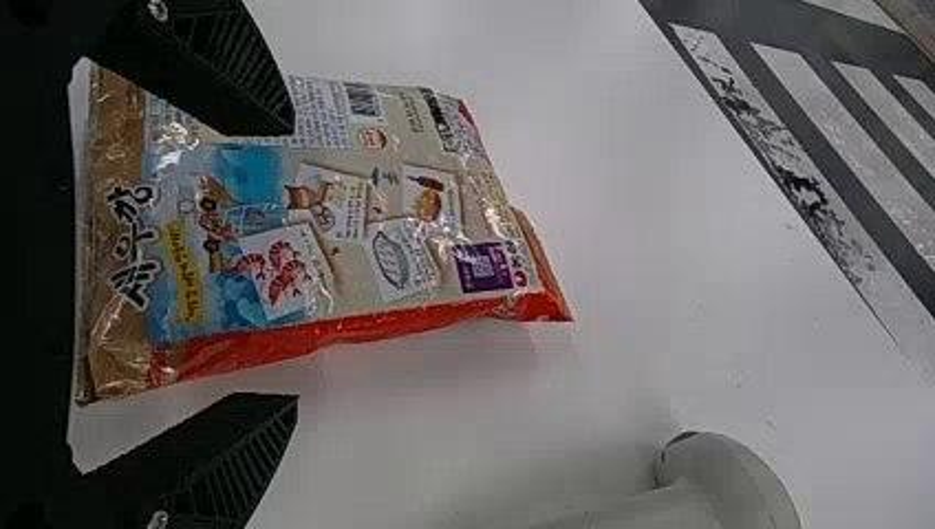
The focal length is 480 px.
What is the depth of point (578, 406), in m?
0.271
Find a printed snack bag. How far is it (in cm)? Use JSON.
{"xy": [281, 247], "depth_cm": 20.3}
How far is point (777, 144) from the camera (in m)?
2.344
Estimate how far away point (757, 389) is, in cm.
33.2
